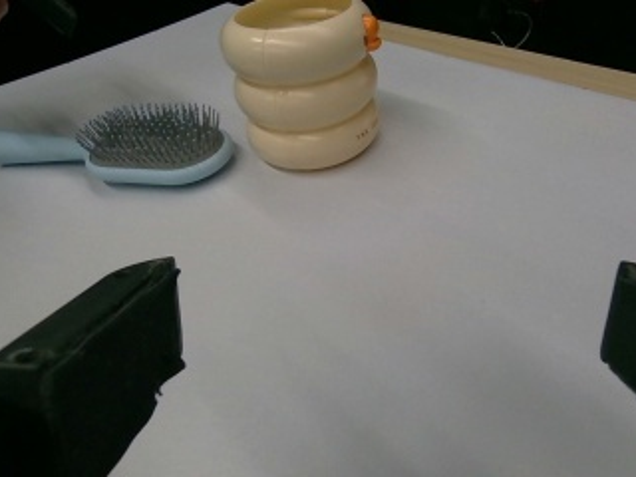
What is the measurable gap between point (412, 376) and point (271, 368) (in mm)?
66

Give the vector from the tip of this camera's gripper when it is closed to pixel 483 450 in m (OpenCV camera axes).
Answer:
(0.048, 0.076, 0.052)

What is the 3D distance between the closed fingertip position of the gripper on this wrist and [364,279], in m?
0.13

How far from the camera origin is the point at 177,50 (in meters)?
0.55

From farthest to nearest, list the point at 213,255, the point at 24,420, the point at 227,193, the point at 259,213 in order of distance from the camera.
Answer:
1. the point at 227,193
2. the point at 259,213
3. the point at 213,255
4. the point at 24,420

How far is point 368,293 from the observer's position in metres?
0.23

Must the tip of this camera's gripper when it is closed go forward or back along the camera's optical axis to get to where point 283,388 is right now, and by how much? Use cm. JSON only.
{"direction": "forward", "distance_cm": 8.7}

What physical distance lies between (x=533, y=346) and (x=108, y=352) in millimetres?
182

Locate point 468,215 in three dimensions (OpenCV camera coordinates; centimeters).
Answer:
(9.2, -1.4, 25.9)

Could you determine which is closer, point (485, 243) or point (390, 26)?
point (485, 243)

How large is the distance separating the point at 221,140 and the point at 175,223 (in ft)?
0.25

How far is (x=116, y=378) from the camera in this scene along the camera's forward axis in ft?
0.22

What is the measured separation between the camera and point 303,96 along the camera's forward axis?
27.6cm

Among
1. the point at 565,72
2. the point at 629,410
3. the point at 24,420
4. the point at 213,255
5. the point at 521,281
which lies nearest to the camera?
the point at 24,420

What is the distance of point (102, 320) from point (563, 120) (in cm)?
34.9

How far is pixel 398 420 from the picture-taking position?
0.18 metres

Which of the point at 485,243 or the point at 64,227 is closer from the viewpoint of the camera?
the point at 485,243

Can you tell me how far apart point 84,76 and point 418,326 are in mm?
518

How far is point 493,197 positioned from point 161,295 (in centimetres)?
23.6

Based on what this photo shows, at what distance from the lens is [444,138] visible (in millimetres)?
324

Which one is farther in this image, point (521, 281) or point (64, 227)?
point (64, 227)

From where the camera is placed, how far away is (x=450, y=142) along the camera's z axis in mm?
318

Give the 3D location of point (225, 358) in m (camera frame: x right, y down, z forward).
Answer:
(-0.045, 0.059, 0.216)

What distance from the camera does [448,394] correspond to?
18.2cm

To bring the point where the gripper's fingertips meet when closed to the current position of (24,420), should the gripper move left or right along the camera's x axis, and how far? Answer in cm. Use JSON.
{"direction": "left", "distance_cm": 5.4}

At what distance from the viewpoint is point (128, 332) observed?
2.78 inches

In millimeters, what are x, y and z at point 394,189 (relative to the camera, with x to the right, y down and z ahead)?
(52, -33, 289)
